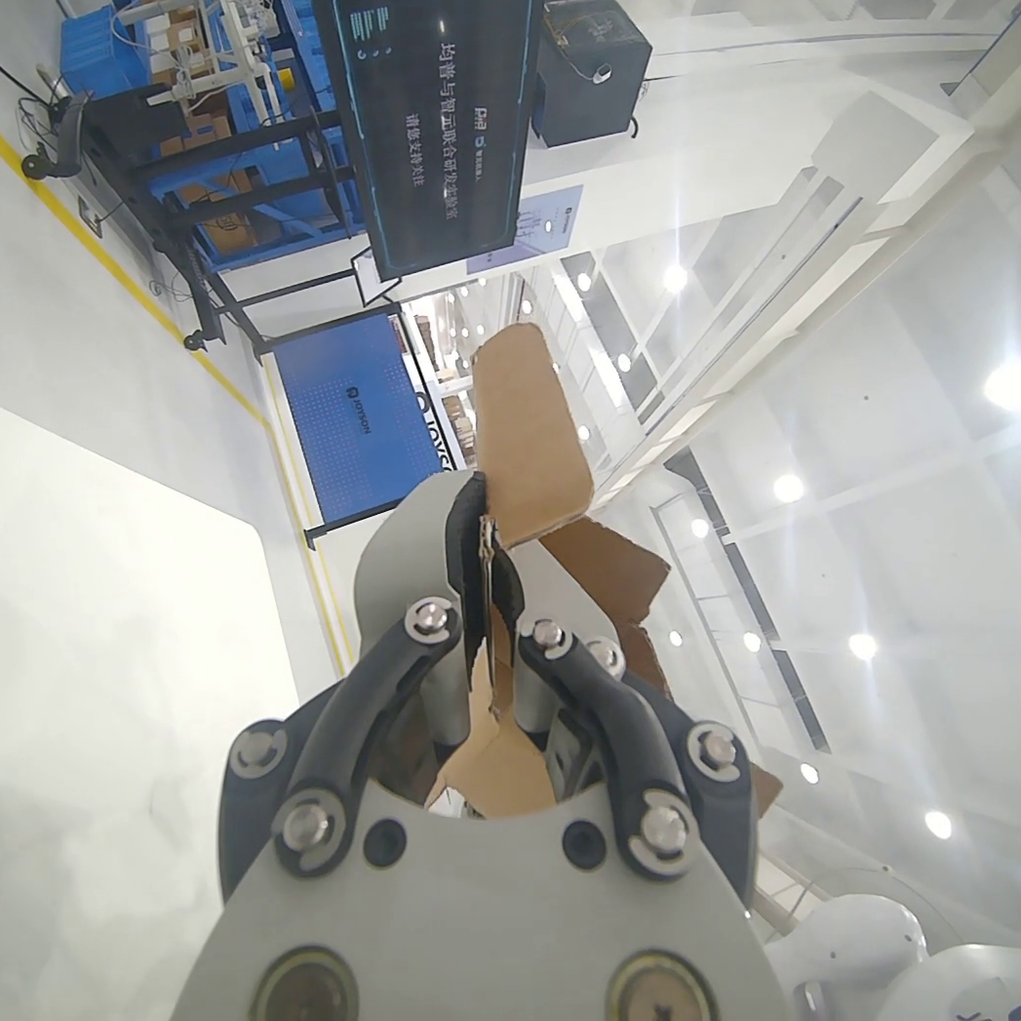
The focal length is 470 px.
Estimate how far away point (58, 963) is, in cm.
21.7
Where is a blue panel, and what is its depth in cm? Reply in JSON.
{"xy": [342, 420], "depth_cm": 327.2}
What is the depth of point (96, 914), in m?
0.25
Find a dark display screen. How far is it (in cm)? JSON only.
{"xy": [432, 127], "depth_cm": 180.2}
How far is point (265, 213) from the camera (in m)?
2.41
